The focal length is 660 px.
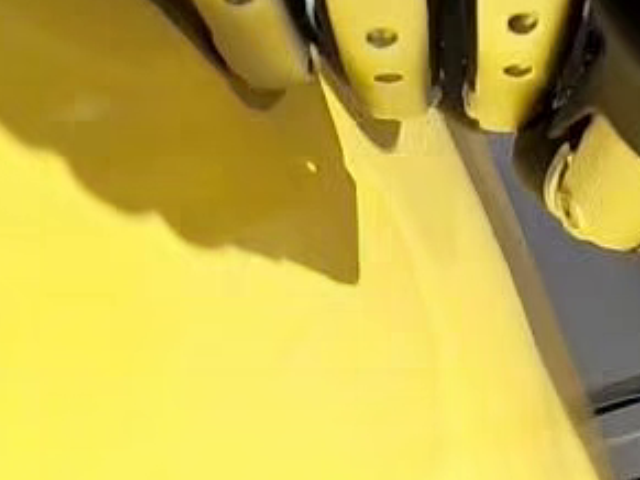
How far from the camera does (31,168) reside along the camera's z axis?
2.90 inches

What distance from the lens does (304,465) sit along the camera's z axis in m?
0.09

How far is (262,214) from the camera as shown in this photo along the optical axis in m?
0.10

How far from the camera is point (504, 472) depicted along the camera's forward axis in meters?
0.15

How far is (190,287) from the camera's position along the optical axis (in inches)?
3.35

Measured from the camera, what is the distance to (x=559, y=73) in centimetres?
8.9

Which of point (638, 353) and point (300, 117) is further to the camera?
point (638, 353)

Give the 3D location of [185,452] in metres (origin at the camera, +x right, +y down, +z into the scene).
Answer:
(-0.013, 0.022, 0.077)

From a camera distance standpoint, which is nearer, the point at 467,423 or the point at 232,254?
the point at 232,254

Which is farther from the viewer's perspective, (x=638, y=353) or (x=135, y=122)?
(x=638, y=353)

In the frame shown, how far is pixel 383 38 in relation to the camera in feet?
0.31

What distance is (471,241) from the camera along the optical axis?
196 millimetres

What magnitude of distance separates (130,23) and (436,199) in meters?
0.10

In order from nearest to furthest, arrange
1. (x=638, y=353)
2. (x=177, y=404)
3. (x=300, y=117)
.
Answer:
(x=177, y=404) < (x=300, y=117) < (x=638, y=353)

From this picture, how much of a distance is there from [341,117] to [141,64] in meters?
0.06

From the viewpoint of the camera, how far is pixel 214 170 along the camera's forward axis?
0.310ft

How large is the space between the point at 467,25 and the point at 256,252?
42 millimetres

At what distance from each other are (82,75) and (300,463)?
2.11 inches

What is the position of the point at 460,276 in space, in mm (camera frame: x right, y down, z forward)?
(38, 10, 177)

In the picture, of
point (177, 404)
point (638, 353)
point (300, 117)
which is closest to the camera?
point (177, 404)

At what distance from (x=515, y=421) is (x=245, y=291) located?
10.6 cm

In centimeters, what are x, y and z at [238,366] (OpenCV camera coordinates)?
(-0.9, 1.5, 8.8)

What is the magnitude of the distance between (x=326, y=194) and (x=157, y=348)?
0.174 feet
